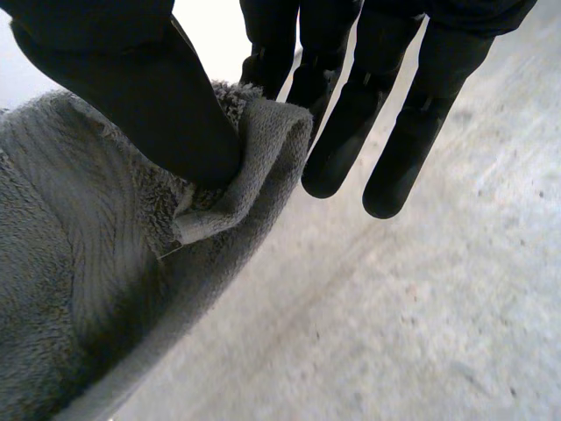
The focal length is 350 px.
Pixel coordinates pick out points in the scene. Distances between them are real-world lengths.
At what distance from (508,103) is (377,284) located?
560 millimetres

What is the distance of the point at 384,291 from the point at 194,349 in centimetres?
41.9

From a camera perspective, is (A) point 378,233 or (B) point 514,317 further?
(A) point 378,233

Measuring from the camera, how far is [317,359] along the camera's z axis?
2.190ft

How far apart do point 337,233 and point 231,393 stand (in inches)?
15.58

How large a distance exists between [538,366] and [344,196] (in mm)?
476

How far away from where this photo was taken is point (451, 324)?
636mm

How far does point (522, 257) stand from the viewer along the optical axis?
25.95 inches

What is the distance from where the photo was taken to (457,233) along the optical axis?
714 mm

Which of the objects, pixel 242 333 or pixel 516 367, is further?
pixel 242 333

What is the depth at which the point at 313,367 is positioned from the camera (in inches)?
26.09

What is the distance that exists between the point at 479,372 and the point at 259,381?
396 millimetres

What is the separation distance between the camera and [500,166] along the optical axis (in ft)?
2.489

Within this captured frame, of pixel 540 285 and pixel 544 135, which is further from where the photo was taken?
pixel 544 135

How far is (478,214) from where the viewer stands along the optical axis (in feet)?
2.367

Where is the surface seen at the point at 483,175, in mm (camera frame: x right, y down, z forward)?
(456, -70, 759)

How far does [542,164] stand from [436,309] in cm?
40.1

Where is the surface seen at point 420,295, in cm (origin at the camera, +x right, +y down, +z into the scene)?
(28.0, 17.2, 67.5)

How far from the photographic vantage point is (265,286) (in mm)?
767

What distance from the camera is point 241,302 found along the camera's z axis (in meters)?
0.762

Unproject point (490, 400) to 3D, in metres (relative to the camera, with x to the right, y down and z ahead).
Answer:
(0.354, 0.321, 0.569)
